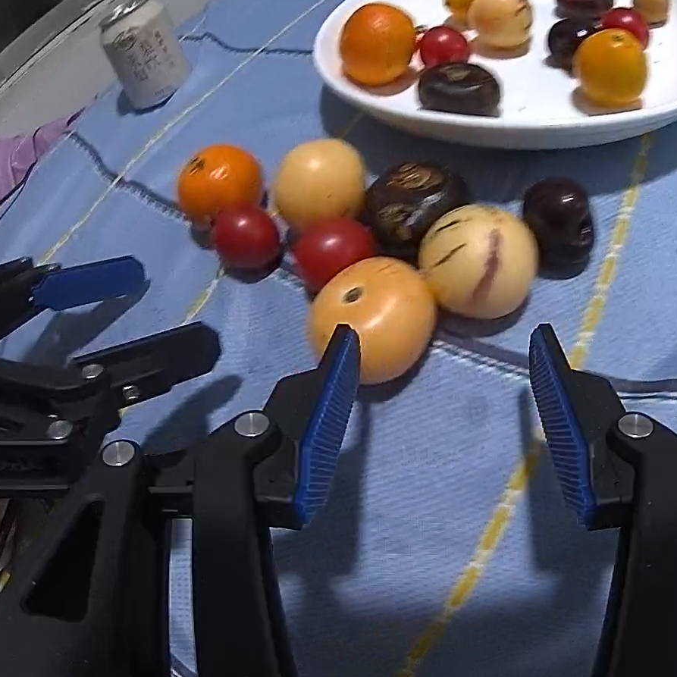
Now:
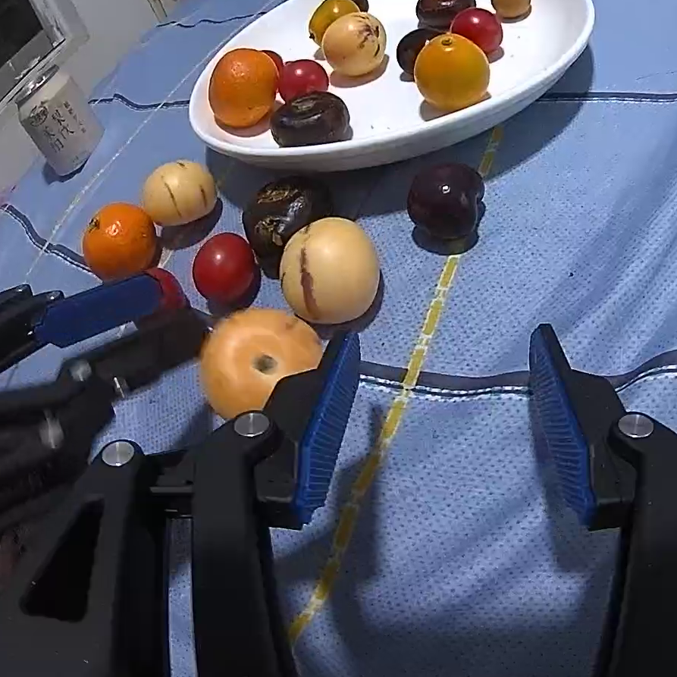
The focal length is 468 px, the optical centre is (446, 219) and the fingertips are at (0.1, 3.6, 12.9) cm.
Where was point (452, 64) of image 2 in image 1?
[619, 60]
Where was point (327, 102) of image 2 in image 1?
[482, 74]
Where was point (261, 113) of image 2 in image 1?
[396, 74]
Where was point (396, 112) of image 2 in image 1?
[546, 98]
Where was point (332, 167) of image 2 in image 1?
[486, 143]
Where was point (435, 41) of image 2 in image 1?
[603, 34]
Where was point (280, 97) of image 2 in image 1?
[418, 61]
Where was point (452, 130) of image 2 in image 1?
[614, 129]
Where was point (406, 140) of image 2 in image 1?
[566, 131]
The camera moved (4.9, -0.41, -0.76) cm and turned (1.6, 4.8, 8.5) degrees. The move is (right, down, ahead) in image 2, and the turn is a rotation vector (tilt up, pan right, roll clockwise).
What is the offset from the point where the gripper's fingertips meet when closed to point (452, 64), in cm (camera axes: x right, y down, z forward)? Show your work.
Same point in image 1: (619, 60)
Lens distortion: too large to triangulate
Estimated depth ≈ 21.0 cm
Right of the camera ≈ 0.2 cm
Down from the camera ≈ -7.2 cm
From the fingertips = (right, down, depth) − fingertips = (0.2, -7.2, 21.0) − (0.1, 3.6, 12.9) = (0.1, -10.8, 8.1) cm
Between the fingers? no
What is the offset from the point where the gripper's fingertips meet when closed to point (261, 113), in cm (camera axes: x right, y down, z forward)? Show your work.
Same point in image 1: (396, 74)
Lens distortion: too large to triangulate
Estimated depth ≈ 25.2 cm
Right of the camera ≈ -10.7 cm
Down from the camera ≈ -6.2 cm
From the fingertips = (right, down, depth) − fingertips = (-10.7, -6.2, 25.2) − (0.1, 3.6, 12.9) = (-10.8, -9.8, 12.3) cm
Between the fingers? no
